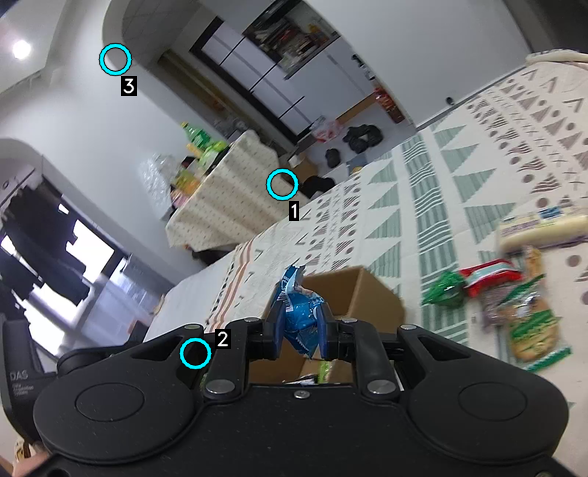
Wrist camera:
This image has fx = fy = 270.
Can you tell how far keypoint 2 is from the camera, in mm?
78 millimeters
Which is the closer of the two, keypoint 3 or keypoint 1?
Keypoint 1
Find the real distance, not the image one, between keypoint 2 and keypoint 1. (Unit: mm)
998 millimeters
